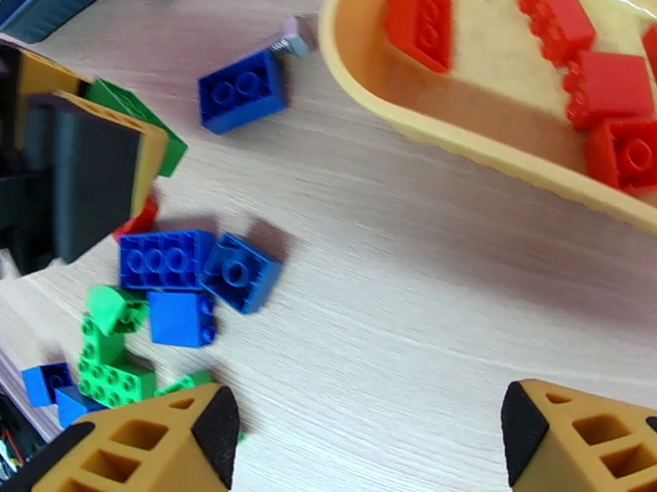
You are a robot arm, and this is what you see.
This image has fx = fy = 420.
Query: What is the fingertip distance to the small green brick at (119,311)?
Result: Something like 18.7 cm.
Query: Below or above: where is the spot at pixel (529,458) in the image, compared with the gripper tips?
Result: In the image, the spot at pixel (529,458) is below the gripper tips.
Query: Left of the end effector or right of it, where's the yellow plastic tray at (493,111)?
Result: Right, no doubt.
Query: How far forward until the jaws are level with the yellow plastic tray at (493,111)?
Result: The yellow plastic tray at (493,111): 14.9 cm.
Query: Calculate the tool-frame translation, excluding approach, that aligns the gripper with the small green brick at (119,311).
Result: Go 14.4 cm to the left and 6.8 cm down.
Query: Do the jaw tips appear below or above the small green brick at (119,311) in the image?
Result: In the image, the jaw tips are below the small green brick at (119,311).
